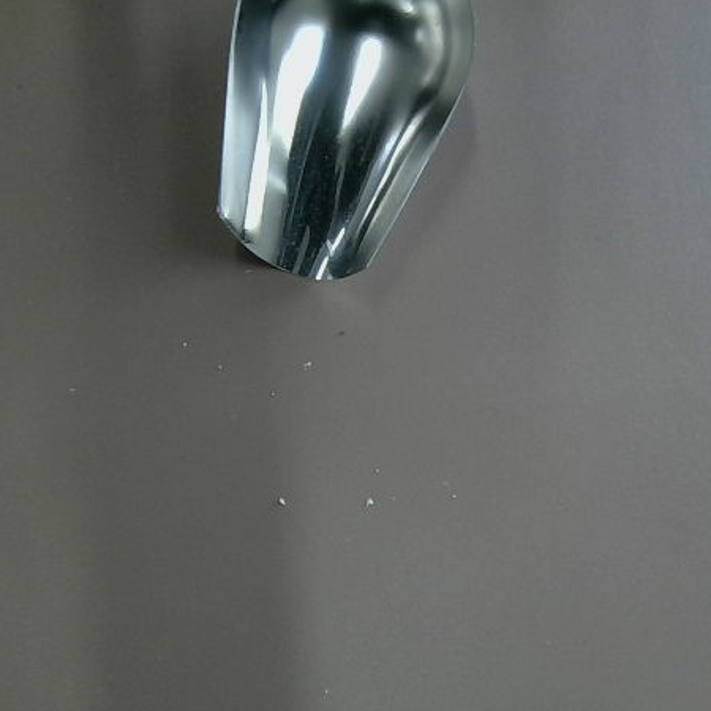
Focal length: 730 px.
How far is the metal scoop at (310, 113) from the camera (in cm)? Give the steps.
Actual size ~ 9.2 cm
Endpoints: (225, 107), (446, 123)
Apparent size = sqrt((446 - 225)**2 + (123 - 107)**2) = 222 px
Depth = focal length * actual size / apparent size = 730 * 9.2 / 222 = 30.3 cm
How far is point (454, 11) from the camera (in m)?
0.299
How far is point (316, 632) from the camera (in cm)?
32.8
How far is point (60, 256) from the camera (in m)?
0.327
